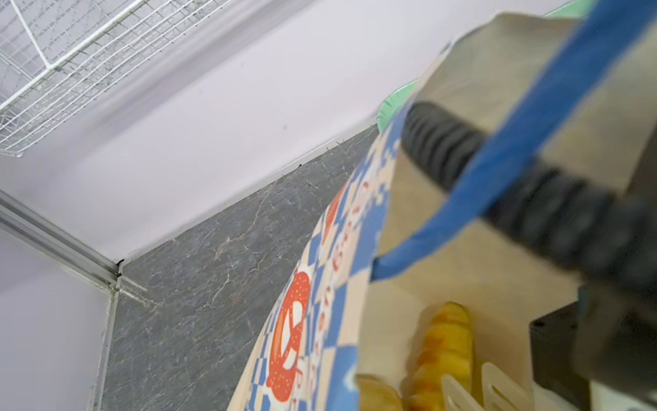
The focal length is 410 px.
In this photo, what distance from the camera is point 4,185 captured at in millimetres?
564

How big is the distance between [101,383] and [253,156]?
1.210ft

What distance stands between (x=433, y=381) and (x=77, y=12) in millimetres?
479

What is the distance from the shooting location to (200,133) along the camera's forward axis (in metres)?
0.58

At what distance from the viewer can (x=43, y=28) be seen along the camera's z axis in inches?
17.05

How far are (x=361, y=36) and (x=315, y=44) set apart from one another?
0.06 metres

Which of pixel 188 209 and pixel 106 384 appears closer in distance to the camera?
pixel 106 384

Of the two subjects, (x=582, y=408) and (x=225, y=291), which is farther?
(x=225, y=291)

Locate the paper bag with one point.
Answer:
(303,349)

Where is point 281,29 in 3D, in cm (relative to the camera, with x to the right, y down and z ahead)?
(-6.0, -19.9, 51.1)

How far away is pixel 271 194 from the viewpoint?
1.960 ft

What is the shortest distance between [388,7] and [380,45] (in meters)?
0.04

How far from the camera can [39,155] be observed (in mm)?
547

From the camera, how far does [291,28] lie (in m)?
0.51

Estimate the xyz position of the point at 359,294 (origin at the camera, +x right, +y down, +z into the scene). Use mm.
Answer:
(5, 15, 75)

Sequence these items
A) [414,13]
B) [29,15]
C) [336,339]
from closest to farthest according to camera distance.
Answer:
1. [336,339]
2. [29,15]
3. [414,13]

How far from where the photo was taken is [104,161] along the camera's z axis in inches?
22.58

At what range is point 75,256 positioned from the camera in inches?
25.31
